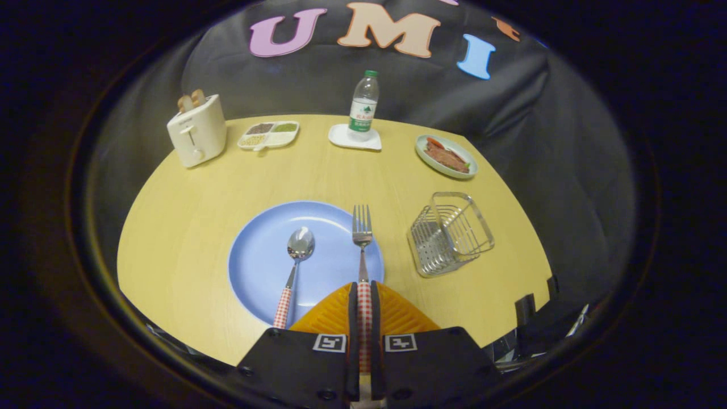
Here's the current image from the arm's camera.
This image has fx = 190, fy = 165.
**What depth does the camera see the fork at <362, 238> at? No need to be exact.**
8 inches

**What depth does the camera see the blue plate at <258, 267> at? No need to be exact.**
8 inches

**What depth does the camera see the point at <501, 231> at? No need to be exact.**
14 inches

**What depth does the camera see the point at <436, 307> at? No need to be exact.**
9 inches

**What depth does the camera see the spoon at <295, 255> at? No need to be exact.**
9 inches

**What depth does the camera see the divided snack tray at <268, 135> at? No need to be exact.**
16 inches

